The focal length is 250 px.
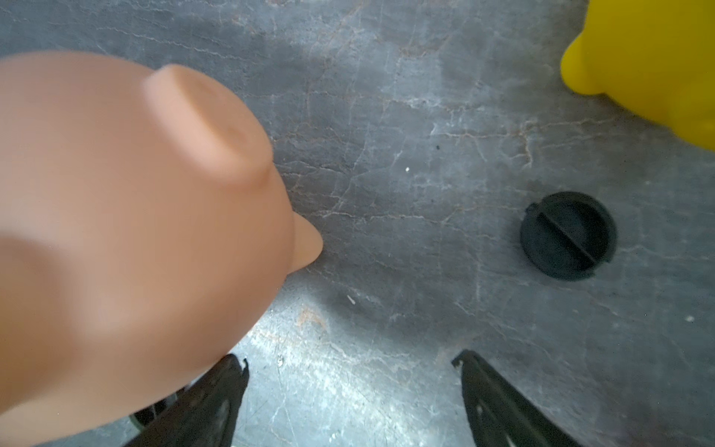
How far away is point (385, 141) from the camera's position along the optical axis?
136 millimetres

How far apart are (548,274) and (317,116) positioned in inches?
5.42

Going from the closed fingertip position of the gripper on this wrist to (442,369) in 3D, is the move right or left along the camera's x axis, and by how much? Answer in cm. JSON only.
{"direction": "right", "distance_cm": 4.6}

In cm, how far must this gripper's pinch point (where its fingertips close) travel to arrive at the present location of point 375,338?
4.0

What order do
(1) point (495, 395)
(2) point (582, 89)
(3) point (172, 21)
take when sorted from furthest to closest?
(3) point (172, 21) > (2) point (582, 89) > (1) point (495, 395)

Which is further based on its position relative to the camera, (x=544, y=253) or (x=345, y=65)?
(x=345, y=65)

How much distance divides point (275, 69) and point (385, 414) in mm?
189

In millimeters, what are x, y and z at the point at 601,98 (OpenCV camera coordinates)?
(120, -55, 119)

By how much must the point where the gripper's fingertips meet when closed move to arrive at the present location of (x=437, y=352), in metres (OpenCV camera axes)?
(0.044, 0.011, 0.031)

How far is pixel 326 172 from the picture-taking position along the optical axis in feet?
0.462

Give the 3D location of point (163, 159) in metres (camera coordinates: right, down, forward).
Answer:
(-0.042, -0.013, 0.057)

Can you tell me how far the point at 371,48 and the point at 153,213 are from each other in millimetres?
134

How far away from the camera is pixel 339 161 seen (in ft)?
0.459

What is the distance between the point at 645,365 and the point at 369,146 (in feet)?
0.519

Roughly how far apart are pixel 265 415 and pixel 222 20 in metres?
0.223

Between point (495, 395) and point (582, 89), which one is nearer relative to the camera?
point (495, 395)

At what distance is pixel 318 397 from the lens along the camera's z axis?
0.136 metres

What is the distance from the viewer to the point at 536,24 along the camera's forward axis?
0.410 feet

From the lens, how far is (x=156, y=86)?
6.1cm

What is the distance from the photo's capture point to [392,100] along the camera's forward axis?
136 millimetres

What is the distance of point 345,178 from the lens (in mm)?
139

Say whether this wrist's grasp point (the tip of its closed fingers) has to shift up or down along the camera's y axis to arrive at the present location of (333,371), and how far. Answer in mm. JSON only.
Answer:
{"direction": "down", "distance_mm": 24}

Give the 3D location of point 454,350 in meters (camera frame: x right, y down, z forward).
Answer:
(0.053, 0.060, 0.125)

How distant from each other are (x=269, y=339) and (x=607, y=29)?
0.198 metres

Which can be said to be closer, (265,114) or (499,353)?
(499,353)

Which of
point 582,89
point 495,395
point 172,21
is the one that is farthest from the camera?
point 172,21

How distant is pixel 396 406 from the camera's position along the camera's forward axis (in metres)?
0.129
